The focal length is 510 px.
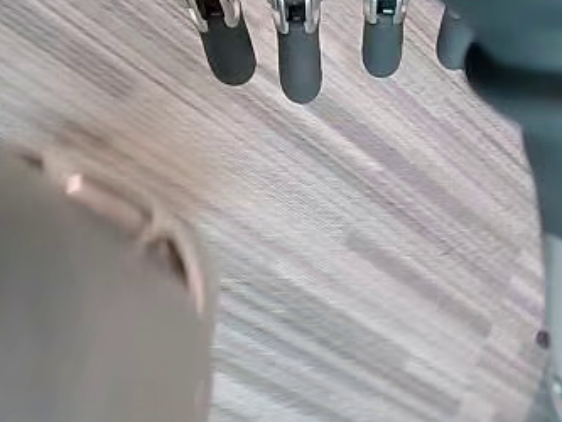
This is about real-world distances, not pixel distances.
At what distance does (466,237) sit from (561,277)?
0.704 metres

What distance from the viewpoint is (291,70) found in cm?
16.7

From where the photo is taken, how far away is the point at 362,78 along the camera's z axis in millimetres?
648

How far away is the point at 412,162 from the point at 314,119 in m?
0.160

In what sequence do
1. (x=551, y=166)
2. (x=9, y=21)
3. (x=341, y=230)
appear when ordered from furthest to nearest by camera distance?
(x=341, y=230) → (x=9, y=21) → (x=551, y=166)

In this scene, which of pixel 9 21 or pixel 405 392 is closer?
pixel 9 21

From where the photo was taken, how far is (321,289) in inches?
25.46

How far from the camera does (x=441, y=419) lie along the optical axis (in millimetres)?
734

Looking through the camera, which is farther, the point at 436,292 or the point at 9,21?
the point at 436,292

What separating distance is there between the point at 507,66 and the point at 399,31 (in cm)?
11.6

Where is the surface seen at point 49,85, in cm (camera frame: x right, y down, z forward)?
(-22.1, -12.3, 51.4)

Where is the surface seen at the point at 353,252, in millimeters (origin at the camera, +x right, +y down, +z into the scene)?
(96, 53, 660)

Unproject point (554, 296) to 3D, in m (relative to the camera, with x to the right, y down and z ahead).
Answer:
(0.047, 0.015, 0.084)

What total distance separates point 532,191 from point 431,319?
0.270 m

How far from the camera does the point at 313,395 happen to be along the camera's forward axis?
655 millimetres

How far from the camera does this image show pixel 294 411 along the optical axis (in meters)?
0.647

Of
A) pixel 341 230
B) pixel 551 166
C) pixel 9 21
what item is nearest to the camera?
pixel 551 166

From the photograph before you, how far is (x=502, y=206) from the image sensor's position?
2.465ft

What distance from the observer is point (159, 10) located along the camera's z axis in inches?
21.46

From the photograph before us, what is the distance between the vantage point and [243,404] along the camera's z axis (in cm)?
62.1

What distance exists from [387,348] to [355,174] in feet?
0.785

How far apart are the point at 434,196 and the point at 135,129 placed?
0.405 m

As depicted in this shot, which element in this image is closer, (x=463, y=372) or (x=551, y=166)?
(x=551, y=166)
